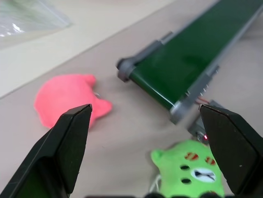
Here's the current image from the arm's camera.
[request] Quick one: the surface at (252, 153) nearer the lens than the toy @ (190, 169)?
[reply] yes
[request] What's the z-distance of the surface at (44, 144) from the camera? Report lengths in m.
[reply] Approximately 0.064m.
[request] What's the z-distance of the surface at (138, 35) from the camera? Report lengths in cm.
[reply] The depth is 37.1cm.
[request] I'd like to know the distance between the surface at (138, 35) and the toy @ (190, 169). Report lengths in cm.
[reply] Around 29.8cm.
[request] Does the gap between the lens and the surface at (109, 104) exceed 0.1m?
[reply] yes
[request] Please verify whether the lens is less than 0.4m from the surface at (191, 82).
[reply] yes
